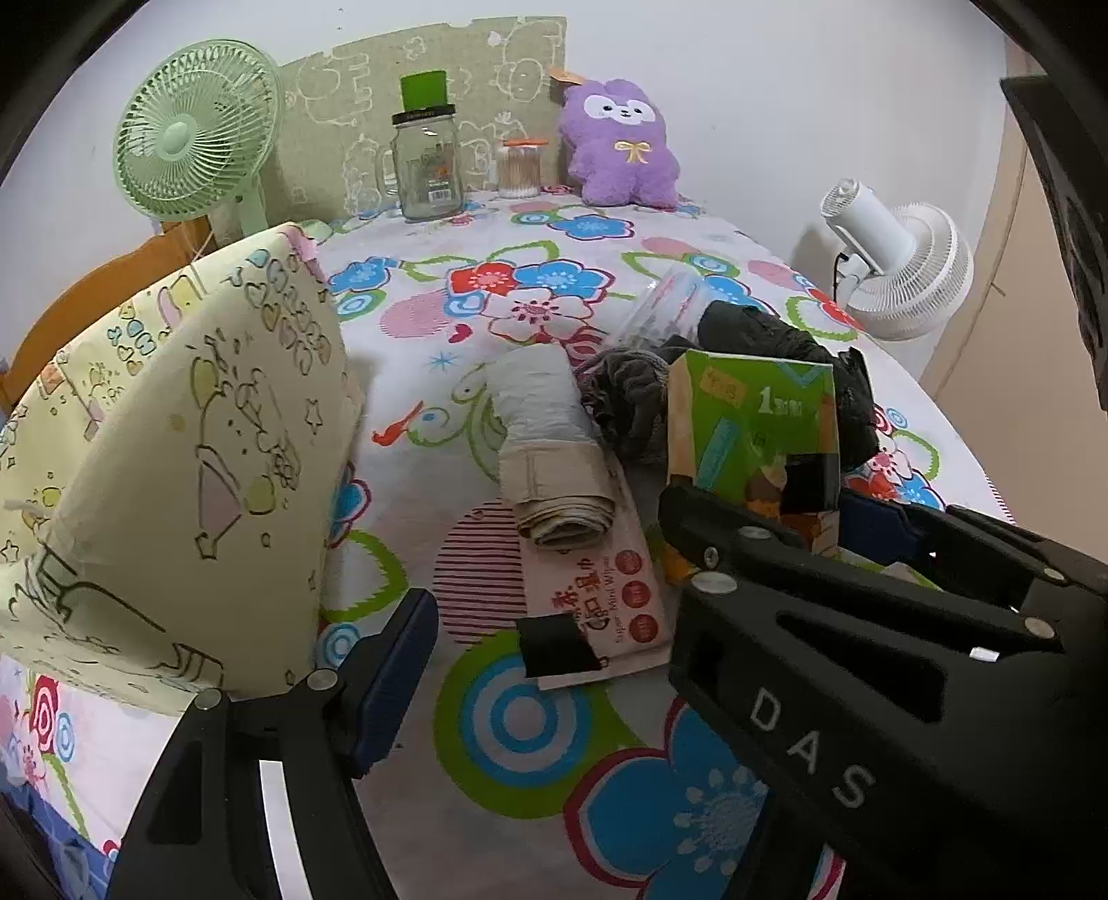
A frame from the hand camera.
Could you tell me the width of the rolled beige cloth, in m?
0.037

camera to the rolled beige cloth distance pls
(Unit: m)
0.133

